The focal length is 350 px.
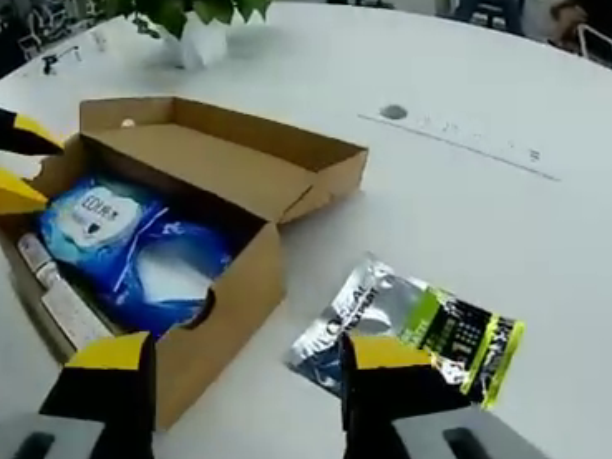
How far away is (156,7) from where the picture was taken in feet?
1.68

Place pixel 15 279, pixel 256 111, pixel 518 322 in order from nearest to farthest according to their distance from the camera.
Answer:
1. pixel 518 322
2. pixel 15 279
3. pixel 256 111

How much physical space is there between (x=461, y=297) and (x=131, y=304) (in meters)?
0.27

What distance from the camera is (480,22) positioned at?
2246mm

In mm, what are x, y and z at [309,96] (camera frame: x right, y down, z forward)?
(9, -206, 520)

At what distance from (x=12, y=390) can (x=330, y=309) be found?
1.006ft

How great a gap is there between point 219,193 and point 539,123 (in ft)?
1.59

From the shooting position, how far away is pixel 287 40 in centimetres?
72.1

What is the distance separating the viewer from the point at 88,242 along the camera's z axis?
0.29 meters

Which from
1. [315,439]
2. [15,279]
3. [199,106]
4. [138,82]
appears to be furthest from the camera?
[138,82]

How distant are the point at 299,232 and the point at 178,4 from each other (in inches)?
18.46

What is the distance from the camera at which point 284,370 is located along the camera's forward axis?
0.816 feet

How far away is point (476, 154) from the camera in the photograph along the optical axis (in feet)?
1.30

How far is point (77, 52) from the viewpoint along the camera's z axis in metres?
0.88

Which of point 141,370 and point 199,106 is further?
point 199,106

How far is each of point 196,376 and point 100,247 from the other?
0.536 ft

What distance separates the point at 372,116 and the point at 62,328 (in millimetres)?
444

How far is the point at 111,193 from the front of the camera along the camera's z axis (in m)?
0.34

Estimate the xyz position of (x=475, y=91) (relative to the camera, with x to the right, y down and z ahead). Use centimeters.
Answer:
(29.1, -21.4, 50.2)

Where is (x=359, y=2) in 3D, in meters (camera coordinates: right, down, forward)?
(0.612, -2.186, 2.894)

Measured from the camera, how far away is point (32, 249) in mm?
294

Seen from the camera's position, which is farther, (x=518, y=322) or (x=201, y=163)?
(x=201, y=163)

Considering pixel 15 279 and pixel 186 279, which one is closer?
pixel 186 279
